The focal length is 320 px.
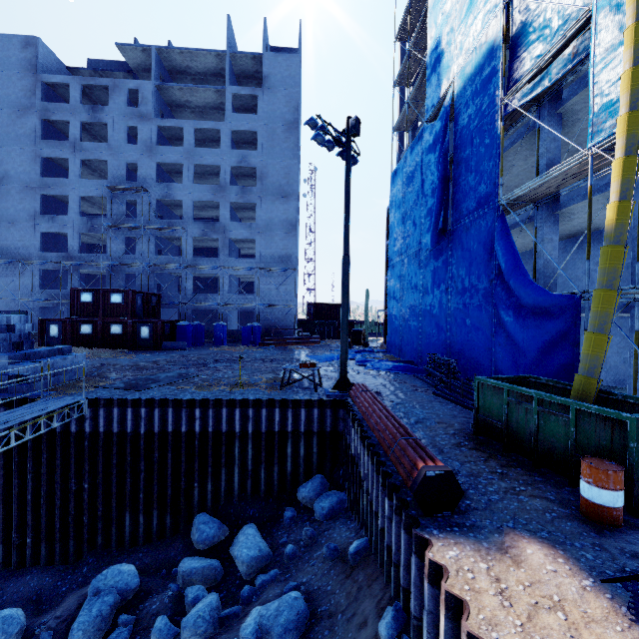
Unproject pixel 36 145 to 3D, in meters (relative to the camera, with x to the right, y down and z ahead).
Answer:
(-30.29, -18.64, 34.19)

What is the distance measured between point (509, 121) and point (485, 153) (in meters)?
2.00

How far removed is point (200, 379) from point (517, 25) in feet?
66.1

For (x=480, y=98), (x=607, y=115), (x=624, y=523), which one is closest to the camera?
(x=624, y=523)

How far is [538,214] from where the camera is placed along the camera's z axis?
13.0 m

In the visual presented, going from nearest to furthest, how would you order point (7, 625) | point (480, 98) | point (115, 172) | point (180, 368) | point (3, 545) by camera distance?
point (7, 625)
point (3, 545)
point (480, 98)
point (180, 368)
point (115, 172)

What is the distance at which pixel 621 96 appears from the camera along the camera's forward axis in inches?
289

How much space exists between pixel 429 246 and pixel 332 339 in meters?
25.4

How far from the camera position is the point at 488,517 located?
5316mm

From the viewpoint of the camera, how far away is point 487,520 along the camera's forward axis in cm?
523

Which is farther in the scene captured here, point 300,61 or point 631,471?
point 300,61

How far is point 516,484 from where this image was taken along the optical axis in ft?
20.6

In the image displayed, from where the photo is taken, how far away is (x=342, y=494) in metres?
11.3

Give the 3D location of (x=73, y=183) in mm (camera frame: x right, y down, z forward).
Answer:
(-26552, -14703, 34469)

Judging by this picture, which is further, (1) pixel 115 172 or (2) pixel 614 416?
(1) pixel 115 172

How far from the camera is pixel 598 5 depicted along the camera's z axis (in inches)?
340

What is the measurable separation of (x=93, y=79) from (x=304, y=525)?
47.0 m

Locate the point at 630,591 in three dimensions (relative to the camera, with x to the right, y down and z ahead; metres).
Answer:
(3.75, 3.28, 3.85)

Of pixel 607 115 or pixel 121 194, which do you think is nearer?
pixel 607 115

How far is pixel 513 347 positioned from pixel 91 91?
49.2 metres

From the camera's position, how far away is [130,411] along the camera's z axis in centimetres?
1198

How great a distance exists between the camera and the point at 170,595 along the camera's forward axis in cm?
938

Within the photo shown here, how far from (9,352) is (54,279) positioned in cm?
3084
